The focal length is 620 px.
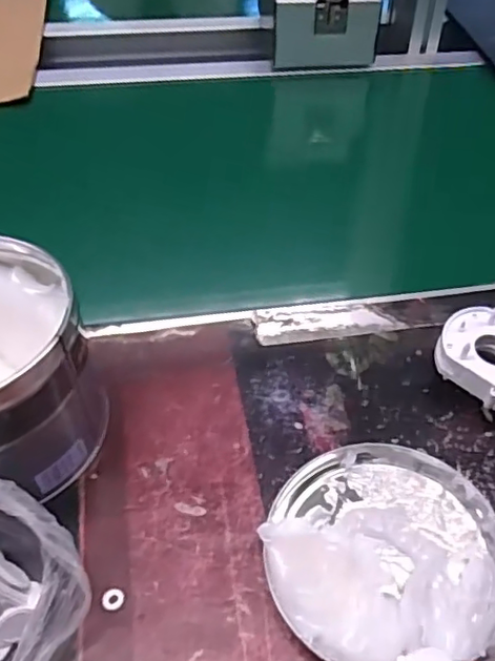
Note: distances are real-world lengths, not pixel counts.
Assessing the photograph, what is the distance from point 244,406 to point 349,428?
7.0 centimetres

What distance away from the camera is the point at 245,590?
0.324m

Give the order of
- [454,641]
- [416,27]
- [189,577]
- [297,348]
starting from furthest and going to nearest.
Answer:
[416,27] → [297,348] → [189,577] → [454,641]

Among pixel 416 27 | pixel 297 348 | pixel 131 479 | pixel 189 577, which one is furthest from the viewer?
pixel 416 27

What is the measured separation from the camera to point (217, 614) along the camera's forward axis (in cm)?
31.6

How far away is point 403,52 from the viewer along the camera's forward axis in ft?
2.657

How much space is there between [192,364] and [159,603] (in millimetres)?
162

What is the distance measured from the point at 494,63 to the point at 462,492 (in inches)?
24.86

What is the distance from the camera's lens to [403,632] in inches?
11.82

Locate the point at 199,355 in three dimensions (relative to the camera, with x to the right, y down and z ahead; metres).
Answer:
(-0.033, 0.018, 0.437)

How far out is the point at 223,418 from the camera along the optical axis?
400 millimetres

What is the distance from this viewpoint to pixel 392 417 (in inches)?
15.63

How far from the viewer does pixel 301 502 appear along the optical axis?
0.356m

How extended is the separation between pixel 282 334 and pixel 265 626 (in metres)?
0.203

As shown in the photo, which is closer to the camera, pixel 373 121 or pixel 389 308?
pixel 389 308

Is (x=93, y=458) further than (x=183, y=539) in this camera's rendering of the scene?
Yes

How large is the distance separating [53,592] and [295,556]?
12.0 centimetres

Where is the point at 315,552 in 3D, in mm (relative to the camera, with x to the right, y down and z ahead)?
(35, 113, 310)

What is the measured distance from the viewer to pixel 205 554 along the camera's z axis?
338mm

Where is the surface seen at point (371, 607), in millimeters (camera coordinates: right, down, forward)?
(62, 138, 301)

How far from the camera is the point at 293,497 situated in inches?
14.06

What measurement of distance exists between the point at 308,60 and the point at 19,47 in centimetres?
35.5

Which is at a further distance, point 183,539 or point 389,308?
point 389,308
